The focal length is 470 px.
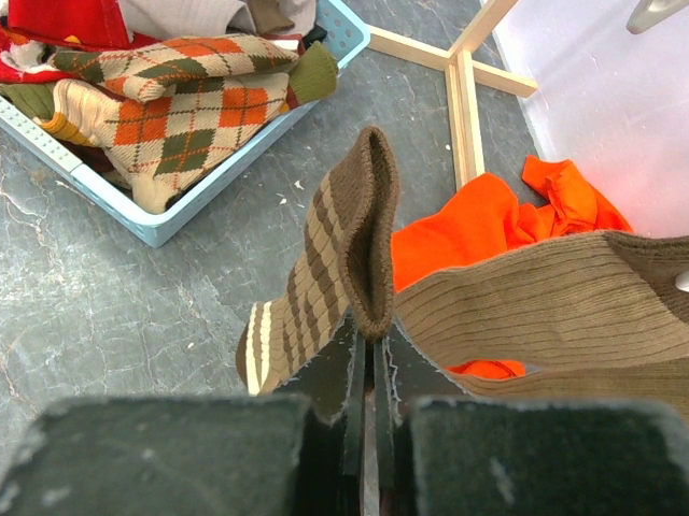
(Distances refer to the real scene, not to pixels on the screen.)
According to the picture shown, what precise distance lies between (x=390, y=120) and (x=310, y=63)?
0.571 feet

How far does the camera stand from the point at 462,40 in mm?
552

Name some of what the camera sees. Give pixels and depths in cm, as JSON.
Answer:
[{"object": "plain brown sock", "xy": [567, 301], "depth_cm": 15.9}]

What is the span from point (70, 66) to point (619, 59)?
0.56 meters

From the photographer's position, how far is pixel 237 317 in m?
0.41

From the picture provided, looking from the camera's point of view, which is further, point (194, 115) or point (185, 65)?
point (194, 115)

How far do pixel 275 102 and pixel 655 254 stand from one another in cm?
30.2

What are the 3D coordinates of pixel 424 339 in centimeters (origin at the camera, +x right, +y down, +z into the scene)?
(3.8, 3.8, 21.4)

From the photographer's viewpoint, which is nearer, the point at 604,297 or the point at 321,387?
the point at 321,387

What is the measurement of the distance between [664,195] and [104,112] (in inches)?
22.05

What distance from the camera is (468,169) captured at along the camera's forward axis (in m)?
0.53

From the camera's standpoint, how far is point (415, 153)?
537 millimetres

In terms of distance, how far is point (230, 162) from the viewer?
14.08 inches

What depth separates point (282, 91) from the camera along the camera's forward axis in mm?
369

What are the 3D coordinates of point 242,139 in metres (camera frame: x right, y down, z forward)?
(-0.076, -0.090, 0.360)

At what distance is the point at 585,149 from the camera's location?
586mm

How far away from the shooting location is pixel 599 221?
1.791ft

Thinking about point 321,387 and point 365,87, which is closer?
point 321,387
